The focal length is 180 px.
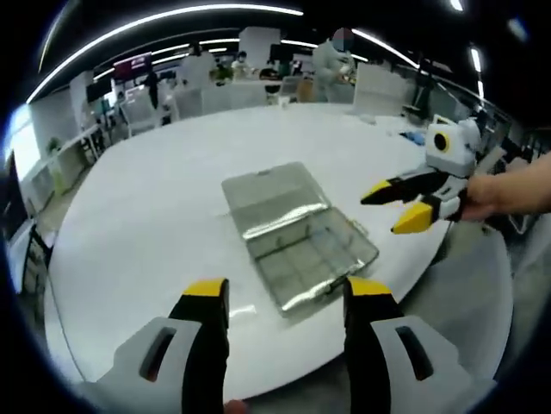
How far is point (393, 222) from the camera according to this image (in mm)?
345

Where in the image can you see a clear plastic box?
(297,246)

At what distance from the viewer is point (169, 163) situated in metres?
0.509

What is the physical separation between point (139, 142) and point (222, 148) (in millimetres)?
575

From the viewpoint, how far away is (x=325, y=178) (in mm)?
458

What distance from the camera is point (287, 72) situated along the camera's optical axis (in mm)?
3145

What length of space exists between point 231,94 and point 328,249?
1.138 metres

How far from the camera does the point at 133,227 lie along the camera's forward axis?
30.4 cm

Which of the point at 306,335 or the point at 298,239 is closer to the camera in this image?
the point at 306,335

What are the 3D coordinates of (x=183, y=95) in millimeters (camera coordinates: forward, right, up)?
(1330, -940, 989)

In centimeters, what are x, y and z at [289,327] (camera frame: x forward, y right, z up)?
(19.9, 0.8, -16.7)

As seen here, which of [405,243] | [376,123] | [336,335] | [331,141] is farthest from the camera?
[376,123]

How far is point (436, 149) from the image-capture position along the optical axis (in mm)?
176

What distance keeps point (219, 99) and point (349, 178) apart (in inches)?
38.87

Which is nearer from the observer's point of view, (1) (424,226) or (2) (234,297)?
(1) (424,226)

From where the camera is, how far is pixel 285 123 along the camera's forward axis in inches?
31.49

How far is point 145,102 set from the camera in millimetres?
1319

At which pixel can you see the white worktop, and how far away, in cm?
(146, 216), 33.2 cm

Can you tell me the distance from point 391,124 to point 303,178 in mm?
1078
